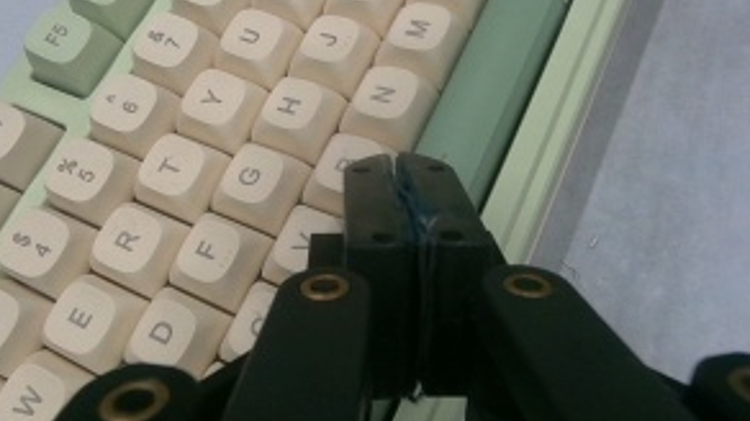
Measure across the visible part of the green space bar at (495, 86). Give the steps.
True span ≈ 1.6 cm
Opposite edges: (456, 69), (524, 99)
Apparent span = √((524 - 456)² + (99 - 69)²) = 74 px
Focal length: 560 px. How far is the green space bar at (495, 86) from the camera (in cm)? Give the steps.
Distance = focal length · true span / apparent span = 560 · 1.6 / 74 = 12.1 cm
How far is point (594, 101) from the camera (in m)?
0.145
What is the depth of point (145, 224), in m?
0.121
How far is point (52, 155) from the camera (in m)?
0.136
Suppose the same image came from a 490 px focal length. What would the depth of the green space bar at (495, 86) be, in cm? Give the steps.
Distance = focal length · true span / apparent span = 490 · 1.6 / 74 = 10.6 cm
